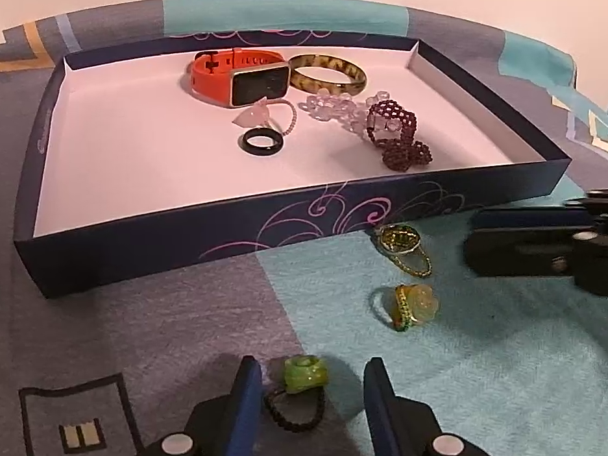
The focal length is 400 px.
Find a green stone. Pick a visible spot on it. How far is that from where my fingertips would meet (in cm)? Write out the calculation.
Where the fingertips would meet: at (309, 373), depth ≈ 13.1 cm
Green stone: at (305, 370), depth ≈ 12.6 cm
Ahead = object depth − fingertip depth = 12.6 − 13.1 = -0.5 cm
Right of the fingertips ≈ -0.1 cm
Down from the fingertips ≈ -0.2 cm
Total distance = √(ahead² + right² + down²) = √((-0.5)² + (-0.1)² + (-0.2)²) = 0.5 cm
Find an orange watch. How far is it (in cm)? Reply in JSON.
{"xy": [230, 77], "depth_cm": 21.3}
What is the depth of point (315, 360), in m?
0.131
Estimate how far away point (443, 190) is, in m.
0.180
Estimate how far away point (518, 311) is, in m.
0.165
